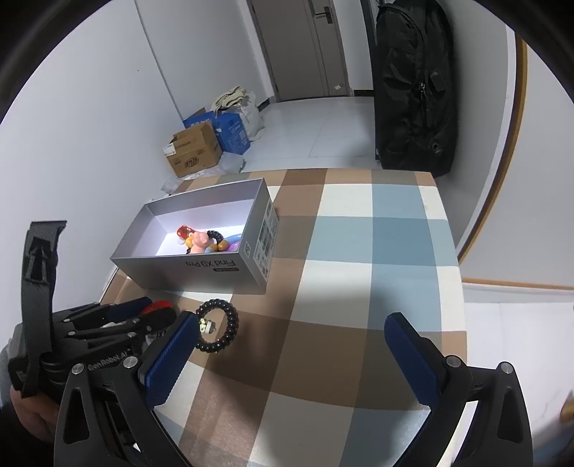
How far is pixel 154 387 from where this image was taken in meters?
0.056

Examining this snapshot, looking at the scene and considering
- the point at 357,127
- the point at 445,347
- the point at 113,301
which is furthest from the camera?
the point at 357,127

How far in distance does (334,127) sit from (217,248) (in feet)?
4.868

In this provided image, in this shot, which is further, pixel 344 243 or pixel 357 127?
pixel 357 127

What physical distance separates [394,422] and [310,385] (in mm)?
70

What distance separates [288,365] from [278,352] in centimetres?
1.4

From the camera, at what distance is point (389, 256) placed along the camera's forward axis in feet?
0.638

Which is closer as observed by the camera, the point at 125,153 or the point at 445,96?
the point at 445,96

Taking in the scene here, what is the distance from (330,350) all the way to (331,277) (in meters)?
0.066

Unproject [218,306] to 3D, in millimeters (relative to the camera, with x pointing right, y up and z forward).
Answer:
(-70, -53, 195)

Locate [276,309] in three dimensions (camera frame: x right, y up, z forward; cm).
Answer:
(-1.5, -5.2, 18.8)

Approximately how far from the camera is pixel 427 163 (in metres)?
0.351

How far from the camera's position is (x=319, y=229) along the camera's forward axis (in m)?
0.236

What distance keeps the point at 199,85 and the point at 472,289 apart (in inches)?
72.03

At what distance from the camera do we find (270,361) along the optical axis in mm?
158

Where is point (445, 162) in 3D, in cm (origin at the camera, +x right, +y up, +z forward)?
(31.4, 17.9, 35.1)

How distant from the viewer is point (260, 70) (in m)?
1.793

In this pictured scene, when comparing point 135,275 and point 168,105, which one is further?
point 168,105

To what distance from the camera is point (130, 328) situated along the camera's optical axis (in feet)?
0.413

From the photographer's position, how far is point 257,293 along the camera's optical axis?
0.655ft

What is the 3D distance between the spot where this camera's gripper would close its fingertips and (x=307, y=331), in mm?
50

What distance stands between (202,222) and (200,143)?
36.10 inches

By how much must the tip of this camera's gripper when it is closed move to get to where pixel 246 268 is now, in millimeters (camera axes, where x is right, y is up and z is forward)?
(-37, 22, 39)

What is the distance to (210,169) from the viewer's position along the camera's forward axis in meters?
1.058

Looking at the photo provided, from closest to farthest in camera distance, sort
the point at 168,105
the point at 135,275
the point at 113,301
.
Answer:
the point at 135,275
the point at 113,301
the point at 168,105

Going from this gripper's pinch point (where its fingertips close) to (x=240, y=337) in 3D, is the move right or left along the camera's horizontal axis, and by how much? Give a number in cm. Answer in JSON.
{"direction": "left", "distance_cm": 4.6}

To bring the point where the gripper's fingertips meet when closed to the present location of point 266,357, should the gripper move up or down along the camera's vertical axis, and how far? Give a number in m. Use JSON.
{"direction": "down", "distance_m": 0.049}
